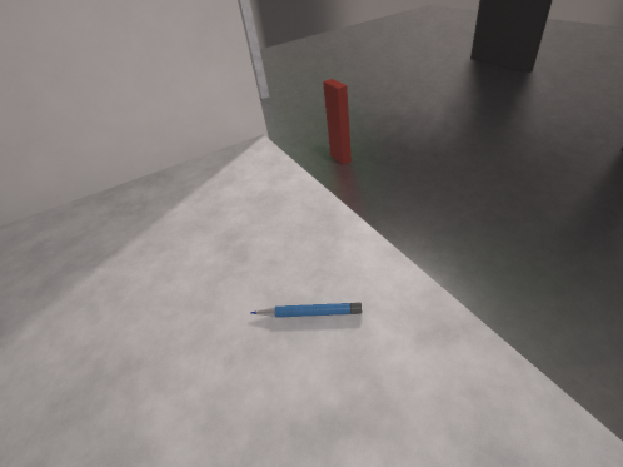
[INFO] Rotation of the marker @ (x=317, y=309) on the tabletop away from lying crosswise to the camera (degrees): 3
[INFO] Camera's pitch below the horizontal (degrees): 41
